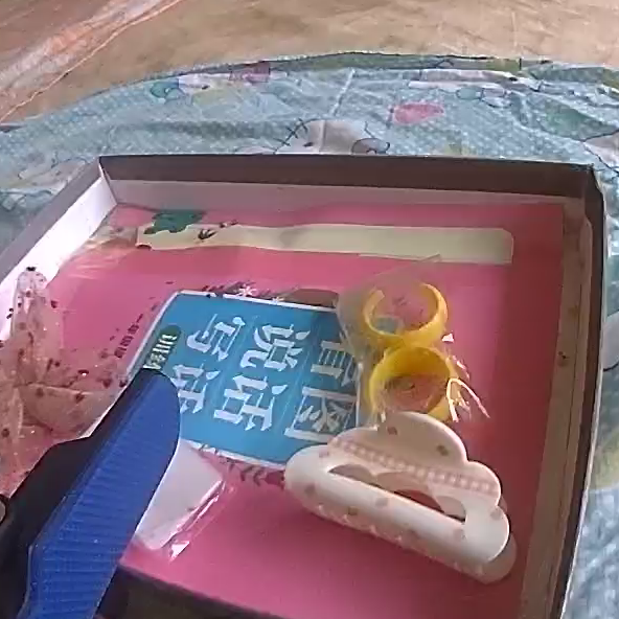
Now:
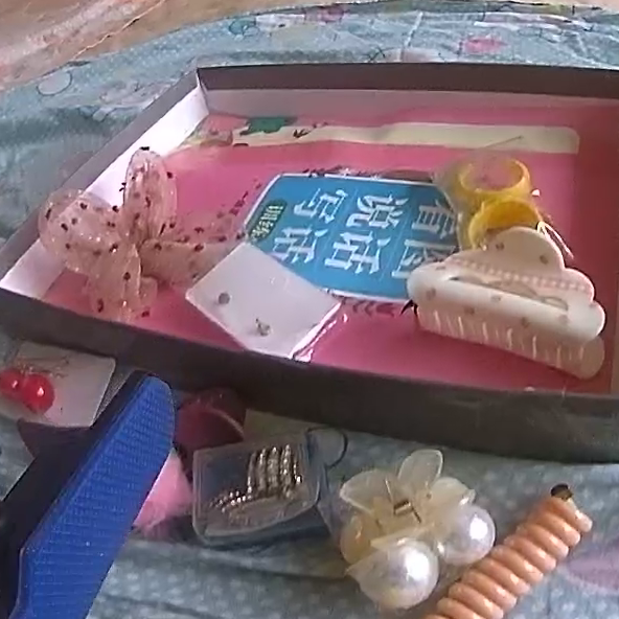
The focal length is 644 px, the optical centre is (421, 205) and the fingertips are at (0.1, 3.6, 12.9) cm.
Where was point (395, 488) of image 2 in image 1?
out of view
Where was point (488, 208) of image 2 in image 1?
[392, 357]
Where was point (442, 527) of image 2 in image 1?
out of view
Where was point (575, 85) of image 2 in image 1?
[511, 180]
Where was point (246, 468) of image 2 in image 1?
out of view
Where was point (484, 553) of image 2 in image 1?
out of view
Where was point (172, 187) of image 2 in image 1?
[57, 317]
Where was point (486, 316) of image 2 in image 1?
[373, 519]
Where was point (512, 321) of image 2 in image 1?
[401, 529]
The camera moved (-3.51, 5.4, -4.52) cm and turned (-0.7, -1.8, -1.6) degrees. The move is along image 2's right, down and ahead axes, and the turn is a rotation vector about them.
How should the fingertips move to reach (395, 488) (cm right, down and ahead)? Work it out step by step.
Same point in image 1: out of view, so can't triangulate
Depth ~ 17.3 cm
Right of the camera ~ -0.7 cm
Down from the camera ~ 8.2 cm
From the fingertips = (right, down, depth) - fingertips = (-0.7, 8.2, 17.3) - (0.1, 3.6, 12.9) = (-0.8, 4.6, 4.4) cm
Between the fingers? no
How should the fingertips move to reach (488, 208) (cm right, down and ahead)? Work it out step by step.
Same point in image 1: (392, 357)
Lens distortion: small
Corrected for the turn = (392, 357) rotated by (0.7, 1.8, 1.6) degrees = (408, 348)
Shift in y = 348 - 208 = 140 px
Pixels from centre = 348 - 205 = 143 px
Depth = (focal length * move down - pixels from centre * move ahead) / shift = (644 * 5.4 - 143 * (-4.52)) / 140 = (3477.6 - (-646.36)) / 140 = 4123.96 / 140 = 29.5 cm
Right of the camera = (x - centre x) * depth / focal length = (488 - 421) * 29.5 / 644 = 3.1 cm
Down from the camera = (y - centre y) * depth / focal length = (208 - 205) * 29.5 / 644 = 0.1 cm
From the fingertips = (right, down, depth) - fingertips = (3.1, 0.1, 29.5) - (0.1, 3.6, 12.9) = (3.0, -3.5, 16.6) cm
Between the fingers? no
